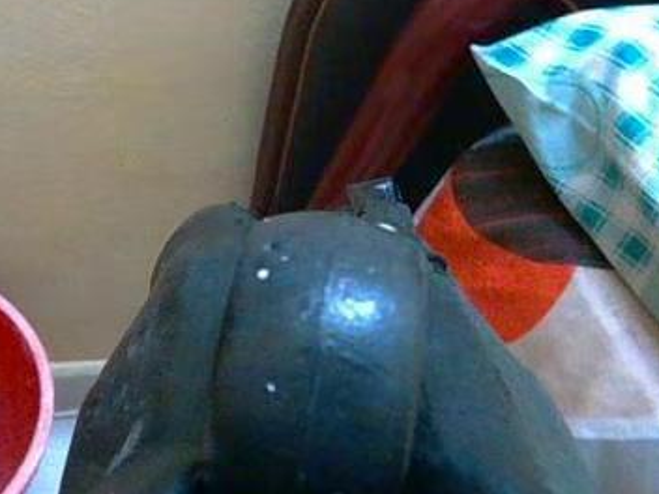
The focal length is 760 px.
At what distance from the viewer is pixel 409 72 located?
462mm

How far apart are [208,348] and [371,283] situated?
0.015 meters

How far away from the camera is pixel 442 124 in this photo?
0.503m

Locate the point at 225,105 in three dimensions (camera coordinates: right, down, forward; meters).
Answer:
(-0.080, -0.108, 0.565)

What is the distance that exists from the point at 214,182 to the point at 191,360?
0.568 meters

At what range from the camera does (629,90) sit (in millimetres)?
382

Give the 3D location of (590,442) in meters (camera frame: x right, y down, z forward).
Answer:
(0.123, 0.092, 0.386)

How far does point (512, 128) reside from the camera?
47.1 cm

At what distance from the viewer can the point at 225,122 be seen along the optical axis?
1.891ft

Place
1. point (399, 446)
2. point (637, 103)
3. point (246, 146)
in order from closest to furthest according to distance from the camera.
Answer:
point (399, 446) → point (637, 103) → point (246, 146)

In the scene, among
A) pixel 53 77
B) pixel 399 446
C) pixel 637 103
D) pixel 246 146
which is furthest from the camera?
pixel 246 146

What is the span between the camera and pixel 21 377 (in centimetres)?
57.6

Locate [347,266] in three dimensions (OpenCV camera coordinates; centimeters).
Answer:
(0.1, 0.2, 6.4)

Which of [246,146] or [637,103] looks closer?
[637,103]

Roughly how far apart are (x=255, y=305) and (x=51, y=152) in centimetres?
53.2

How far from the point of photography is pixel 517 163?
0.446m

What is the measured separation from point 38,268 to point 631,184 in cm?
48.1

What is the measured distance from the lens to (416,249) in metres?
0.072

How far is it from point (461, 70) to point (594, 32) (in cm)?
8.0

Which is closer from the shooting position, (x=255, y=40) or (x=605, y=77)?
(x=605, y=77)

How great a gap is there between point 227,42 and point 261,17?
0.097ft

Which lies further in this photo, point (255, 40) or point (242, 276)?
point (255, 40)

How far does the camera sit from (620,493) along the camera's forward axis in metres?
0.376
